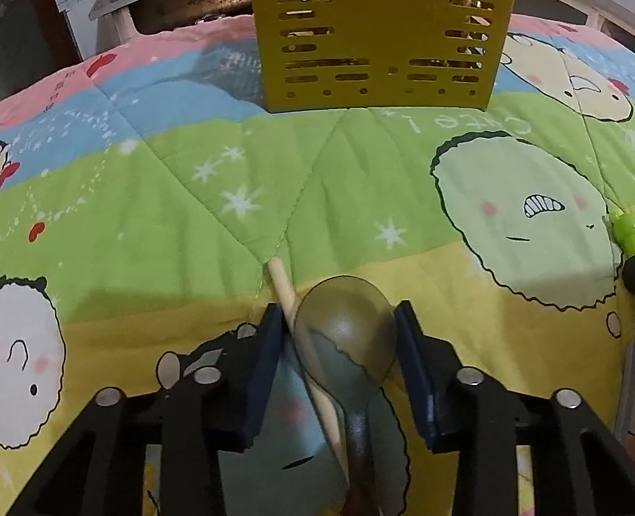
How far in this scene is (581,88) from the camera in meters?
0.204

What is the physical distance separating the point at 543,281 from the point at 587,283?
0.089 ft

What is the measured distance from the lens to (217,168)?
17.0cm

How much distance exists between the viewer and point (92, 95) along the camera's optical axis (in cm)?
23.1

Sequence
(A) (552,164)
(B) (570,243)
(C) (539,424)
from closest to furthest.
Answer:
(C) (539,424) → (B) (570,243) → (A) (552,164)

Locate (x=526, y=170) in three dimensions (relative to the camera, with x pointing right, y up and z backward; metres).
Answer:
(0.116, 0.047, -0.158)

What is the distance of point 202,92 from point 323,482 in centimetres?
23.8

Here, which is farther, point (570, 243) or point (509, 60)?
point (509, 60)

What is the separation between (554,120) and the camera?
0.183 m

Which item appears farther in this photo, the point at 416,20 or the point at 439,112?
the point at 439,112

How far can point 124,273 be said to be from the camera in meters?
0.141

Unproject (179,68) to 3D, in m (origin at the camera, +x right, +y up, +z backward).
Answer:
(-0.117, 0.153, -0.233)

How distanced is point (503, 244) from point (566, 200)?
5.8 centimetres

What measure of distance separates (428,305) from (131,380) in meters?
0.122

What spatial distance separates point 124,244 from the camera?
0.489ft

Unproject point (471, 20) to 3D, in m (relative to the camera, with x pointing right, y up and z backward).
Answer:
(0.089, 0.138, -0.149)

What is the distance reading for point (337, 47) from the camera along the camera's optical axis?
0.166 meters

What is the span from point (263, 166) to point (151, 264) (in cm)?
7.5

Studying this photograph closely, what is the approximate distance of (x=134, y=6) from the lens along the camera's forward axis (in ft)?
2.162

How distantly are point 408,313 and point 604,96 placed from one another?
0.293 meters

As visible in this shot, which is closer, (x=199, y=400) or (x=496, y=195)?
(x=199, y=400)

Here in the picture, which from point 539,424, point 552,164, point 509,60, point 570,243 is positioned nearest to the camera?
point 539,424

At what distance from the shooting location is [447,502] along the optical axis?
8.6 centimetres
